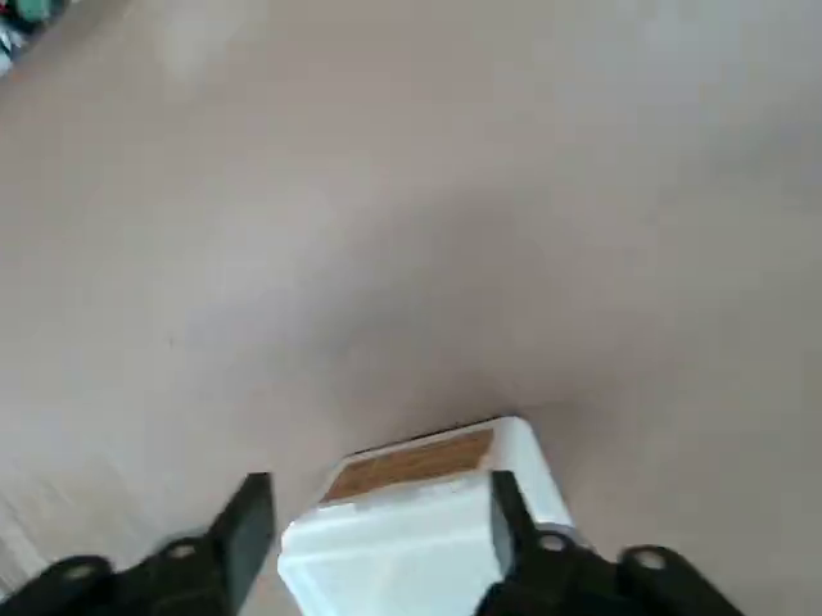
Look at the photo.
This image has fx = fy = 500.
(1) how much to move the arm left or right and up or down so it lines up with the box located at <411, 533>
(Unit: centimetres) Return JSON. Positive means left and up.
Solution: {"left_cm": -1, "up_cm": -13}
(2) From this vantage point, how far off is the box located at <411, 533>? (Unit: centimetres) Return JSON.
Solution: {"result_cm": 36}
